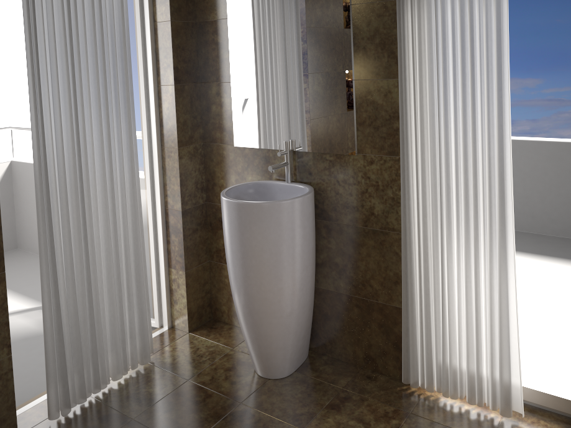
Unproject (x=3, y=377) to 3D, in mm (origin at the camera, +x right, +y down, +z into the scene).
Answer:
(-1169, 657, 2421)

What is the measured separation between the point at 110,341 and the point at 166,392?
360mm

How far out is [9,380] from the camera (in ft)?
8.02

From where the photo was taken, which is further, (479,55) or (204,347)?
(204,347)

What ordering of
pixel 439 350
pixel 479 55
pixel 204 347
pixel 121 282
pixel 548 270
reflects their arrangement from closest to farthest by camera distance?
pixel 479 55 < pixel 439 350 < pixel 121 282 < pixel 204 347 < pixel 548 270

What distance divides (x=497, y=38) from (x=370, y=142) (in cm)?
75

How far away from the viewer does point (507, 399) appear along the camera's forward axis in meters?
2.43

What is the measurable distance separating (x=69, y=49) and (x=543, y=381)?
2690 mm

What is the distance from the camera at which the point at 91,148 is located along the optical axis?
251cm

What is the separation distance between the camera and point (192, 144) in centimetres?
310

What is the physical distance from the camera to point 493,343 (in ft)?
7.92

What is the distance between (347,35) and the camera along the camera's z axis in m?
2.44

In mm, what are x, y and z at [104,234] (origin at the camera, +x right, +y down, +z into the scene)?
(-867, 92, 2655)

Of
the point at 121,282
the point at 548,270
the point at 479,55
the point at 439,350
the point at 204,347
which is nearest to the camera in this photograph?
the point at 479,55

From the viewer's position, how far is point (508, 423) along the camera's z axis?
2.47 metres

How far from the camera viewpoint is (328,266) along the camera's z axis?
286 centimetres

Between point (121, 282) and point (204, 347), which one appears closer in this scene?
point (121, 282)

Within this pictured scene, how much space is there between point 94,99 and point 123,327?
44.9 inches

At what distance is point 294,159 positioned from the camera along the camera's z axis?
9.22 ft

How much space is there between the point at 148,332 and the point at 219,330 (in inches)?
19.3

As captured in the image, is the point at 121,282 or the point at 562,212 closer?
the point at 121,282

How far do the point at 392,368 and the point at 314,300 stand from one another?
0.49m

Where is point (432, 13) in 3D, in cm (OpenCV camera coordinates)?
(63, -84, 217)
